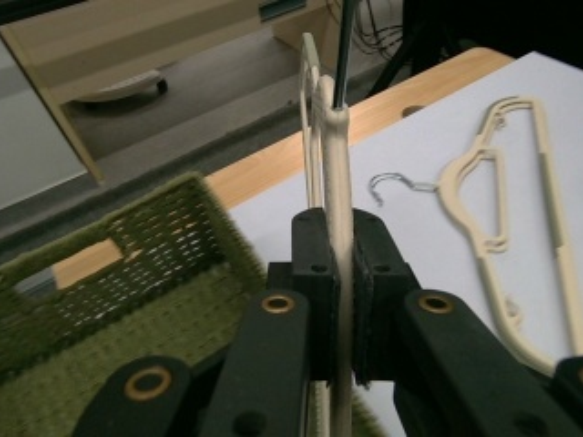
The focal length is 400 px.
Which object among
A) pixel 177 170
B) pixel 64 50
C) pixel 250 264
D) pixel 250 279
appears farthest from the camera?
pixel 177 170

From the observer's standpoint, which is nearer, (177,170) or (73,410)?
(73,410)

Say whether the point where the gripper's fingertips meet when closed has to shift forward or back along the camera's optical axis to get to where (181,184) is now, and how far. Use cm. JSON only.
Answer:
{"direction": "forward", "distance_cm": 23.4}

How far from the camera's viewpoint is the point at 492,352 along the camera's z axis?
60 millimetres

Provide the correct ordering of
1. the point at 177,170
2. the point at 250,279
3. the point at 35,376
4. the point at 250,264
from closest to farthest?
1. the point at 250,264
2. the point at 250,279
3. the point at 35,376
4. the point at 177,170

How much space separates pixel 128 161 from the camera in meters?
1.556

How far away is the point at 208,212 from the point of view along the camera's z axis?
0.367m

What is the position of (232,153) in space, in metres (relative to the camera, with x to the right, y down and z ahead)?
(-0.228, -0.249, 1.525)

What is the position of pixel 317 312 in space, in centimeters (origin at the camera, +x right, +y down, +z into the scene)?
(0.5, 1.9, 8.1)

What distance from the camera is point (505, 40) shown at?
1141mm

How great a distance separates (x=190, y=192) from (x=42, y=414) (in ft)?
0.754

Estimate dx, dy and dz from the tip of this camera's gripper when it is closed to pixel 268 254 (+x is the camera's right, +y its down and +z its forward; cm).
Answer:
(-3.5, 3.2, 32.3)

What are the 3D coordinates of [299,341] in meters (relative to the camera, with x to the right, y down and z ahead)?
(0.001, 0.020, 0.063)

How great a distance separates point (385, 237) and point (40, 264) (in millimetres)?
317

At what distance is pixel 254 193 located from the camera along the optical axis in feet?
1.729

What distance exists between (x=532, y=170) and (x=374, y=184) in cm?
19.5

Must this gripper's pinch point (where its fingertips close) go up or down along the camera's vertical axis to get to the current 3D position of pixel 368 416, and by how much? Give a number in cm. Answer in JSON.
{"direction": "down", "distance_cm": 9.9}

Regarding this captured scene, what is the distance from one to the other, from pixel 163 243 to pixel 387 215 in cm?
24.6

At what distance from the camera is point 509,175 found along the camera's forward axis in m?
0.479

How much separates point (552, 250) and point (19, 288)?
19.66 inches

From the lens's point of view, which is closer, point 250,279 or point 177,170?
point 250,279

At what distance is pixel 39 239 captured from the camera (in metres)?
1.321

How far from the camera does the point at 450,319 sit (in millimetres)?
68

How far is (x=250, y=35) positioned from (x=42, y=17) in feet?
4.115

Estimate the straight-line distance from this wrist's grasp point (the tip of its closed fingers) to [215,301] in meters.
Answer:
0.305

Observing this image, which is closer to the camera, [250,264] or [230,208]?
[250,264]

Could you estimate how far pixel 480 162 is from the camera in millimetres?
499
